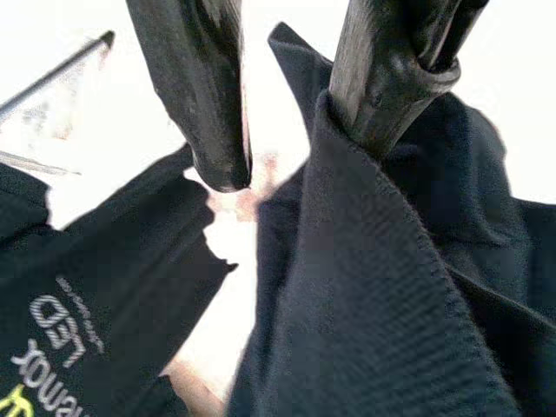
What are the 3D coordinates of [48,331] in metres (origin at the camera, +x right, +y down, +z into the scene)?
(-0.268, 0.140, 0.399)

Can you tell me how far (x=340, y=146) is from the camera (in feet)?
0.234

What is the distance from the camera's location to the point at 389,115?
0.065m

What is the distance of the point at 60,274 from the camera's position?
0.423 meters

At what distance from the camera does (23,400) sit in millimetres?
365

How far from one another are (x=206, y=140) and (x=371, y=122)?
0.034 metres

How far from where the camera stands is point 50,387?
39.4 centimetres

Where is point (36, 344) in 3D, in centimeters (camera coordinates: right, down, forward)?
(-27.2, 15.0, 38.6)

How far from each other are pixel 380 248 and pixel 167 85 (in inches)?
1.94

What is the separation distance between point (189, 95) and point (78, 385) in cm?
49.3

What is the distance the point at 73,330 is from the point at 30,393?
7.5cm

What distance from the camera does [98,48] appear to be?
863 millimetres

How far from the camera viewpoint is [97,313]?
0.459 meters

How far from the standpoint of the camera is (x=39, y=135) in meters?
1.056

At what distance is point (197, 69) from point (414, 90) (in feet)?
0.121

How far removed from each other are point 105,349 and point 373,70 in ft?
1.710

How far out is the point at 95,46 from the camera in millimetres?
868

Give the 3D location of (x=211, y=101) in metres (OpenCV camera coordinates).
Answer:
(-0.012, -0.020, 0.064)
